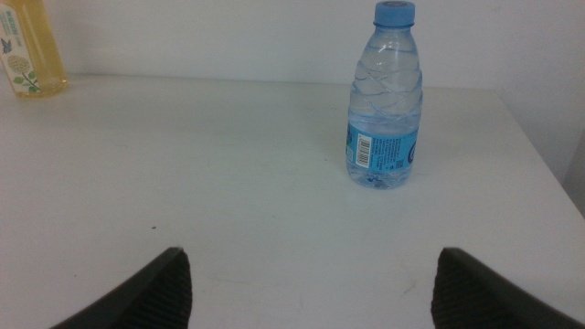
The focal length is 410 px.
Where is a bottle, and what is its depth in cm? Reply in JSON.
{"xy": [387, 91], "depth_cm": 33.2}
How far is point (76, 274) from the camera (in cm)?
30.9
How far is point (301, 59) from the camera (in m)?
0.619
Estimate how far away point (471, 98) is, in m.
0.579
